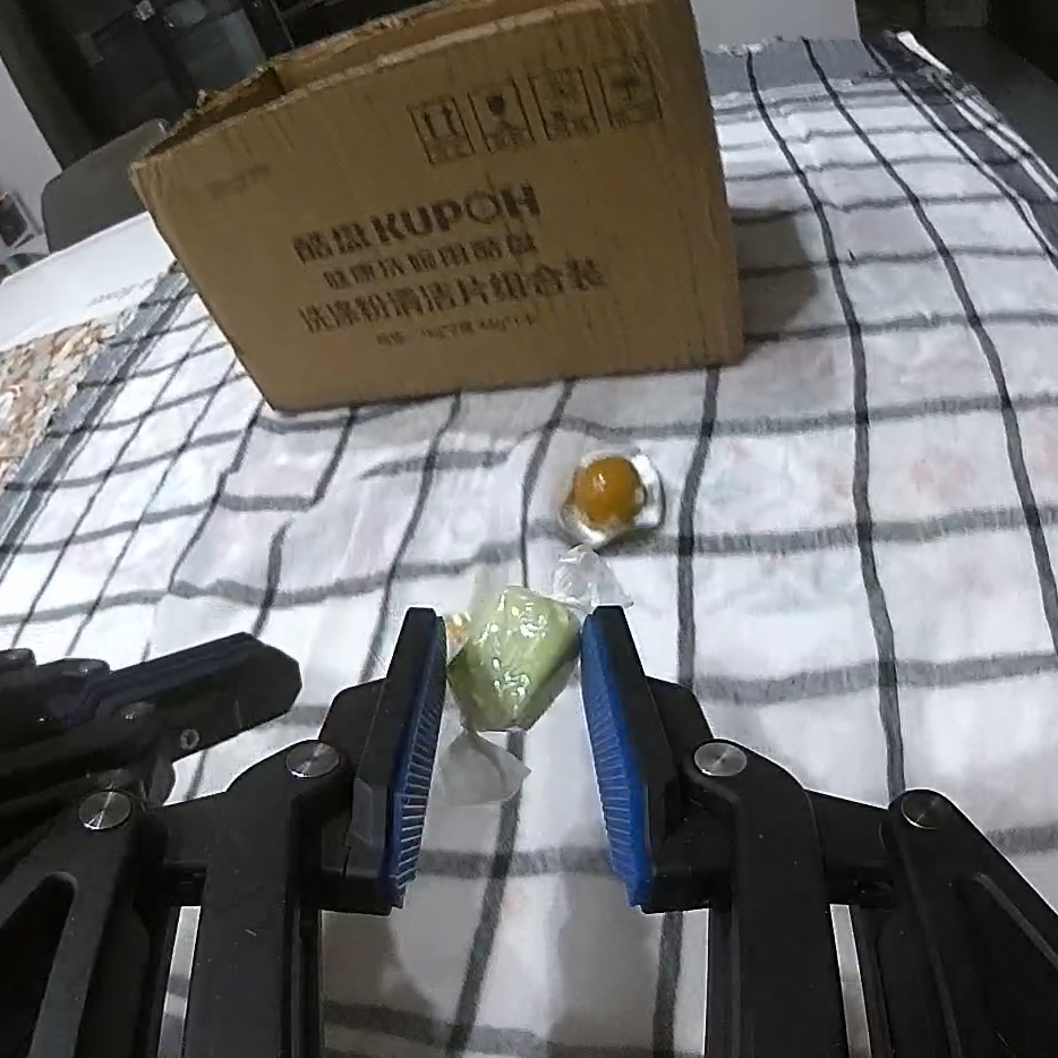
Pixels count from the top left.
- Which is narrower in reality: the small amber sweet or the box at (479, 188)?
- The small amber sweet
- From the viewpoint of the camera, is the checked cloth at (964, 546) to the right or left of the box at (479, 188)?
- Right
- To place the small amber sweet at the checked cloth at (964, 546), which direction across the image would it travel, left or right?
- Right
- Hey, in this wrist-cam shot, is the box at (479, 188) down or up from the checked cloth at (964, 546)?
- Up
